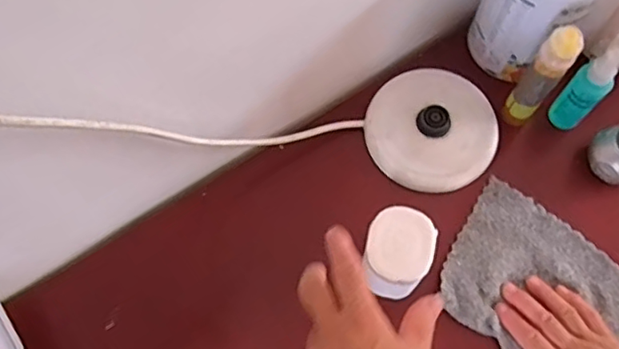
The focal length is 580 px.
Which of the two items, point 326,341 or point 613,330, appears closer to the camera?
point 326,341

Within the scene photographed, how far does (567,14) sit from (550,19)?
0.049 feet

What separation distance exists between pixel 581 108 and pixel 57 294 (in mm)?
603

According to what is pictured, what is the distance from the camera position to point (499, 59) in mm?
650

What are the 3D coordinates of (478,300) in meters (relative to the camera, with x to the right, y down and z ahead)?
(0.169, 0.126, 0.579)

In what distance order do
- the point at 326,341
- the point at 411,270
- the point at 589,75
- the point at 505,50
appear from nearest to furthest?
the point at 326,341
the point at 411,270
the point at 589,75
the point at 505,50

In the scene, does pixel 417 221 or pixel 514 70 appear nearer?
pixel 417 221

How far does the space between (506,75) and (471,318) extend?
279mm

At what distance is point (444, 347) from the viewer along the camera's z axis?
582 millimetres

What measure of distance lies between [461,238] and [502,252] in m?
0.045

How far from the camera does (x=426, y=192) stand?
62.8 centimetres

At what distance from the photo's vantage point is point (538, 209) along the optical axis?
24.34 inches

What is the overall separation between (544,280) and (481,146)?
0.152 m

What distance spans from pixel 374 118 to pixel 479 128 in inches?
4.51

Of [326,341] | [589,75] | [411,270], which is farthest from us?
[589,75]

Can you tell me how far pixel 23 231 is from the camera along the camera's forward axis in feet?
1.800

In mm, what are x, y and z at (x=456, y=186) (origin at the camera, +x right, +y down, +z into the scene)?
(158, 12, 624)

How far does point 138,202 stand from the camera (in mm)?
606

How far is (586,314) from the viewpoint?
0.571 meters

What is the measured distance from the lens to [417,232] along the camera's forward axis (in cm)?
51.8

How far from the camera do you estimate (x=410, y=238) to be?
517 millimetres

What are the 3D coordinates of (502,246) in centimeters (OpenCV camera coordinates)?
(20.2, 7.6, 60.6)

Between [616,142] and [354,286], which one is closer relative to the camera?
[354,286]
